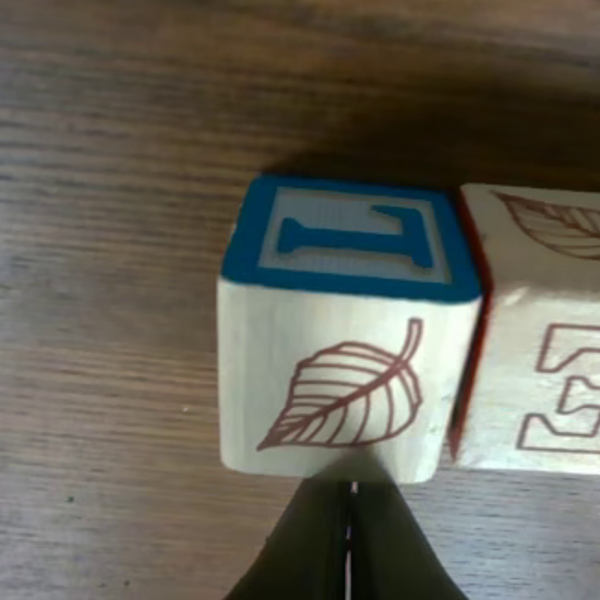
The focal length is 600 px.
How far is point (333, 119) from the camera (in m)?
0.087
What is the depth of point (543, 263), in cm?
7.1
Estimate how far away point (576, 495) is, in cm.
12.6
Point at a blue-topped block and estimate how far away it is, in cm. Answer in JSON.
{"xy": [335, 237], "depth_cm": 7.6}
